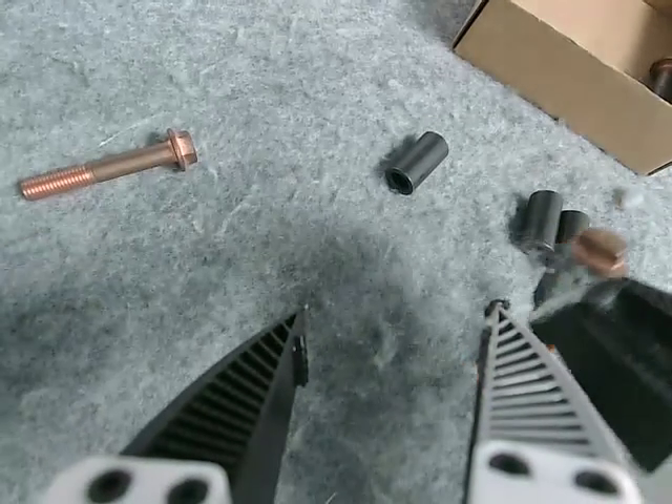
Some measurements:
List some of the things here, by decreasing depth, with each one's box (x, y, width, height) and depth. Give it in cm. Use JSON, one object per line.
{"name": "cardboard box", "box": [454, 0, 218, 174], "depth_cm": 25.6}
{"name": "copper flange bolt", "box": [20, 129, 177, 72], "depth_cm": 21.7}
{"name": "copper flange bolt", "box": [572, 228, 55, 50], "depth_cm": 15.5}

